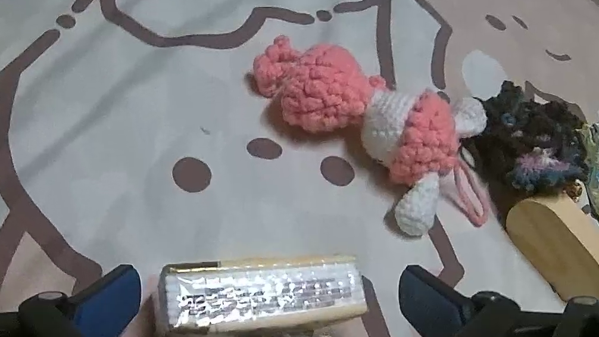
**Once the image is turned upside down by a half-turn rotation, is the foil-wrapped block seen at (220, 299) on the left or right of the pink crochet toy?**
Right

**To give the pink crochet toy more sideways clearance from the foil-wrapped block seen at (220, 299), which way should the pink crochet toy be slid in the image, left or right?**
Right

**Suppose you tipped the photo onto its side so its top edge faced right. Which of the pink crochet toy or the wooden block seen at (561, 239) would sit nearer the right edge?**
The pink crochet toy

